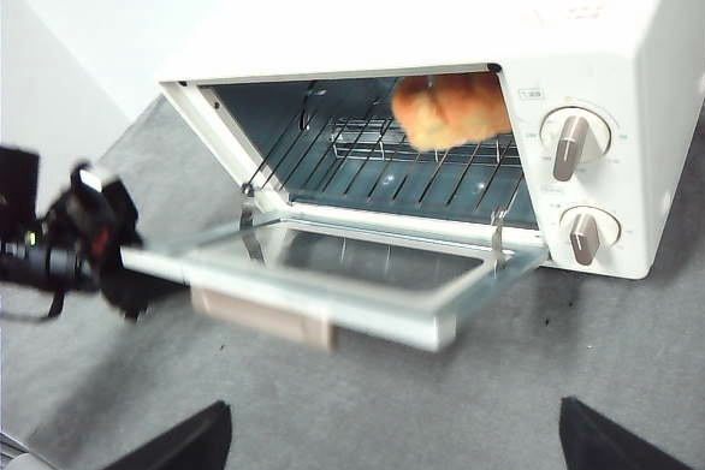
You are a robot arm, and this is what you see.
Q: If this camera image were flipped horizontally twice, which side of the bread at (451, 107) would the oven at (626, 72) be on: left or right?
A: right
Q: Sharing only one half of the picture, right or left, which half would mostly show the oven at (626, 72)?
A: right
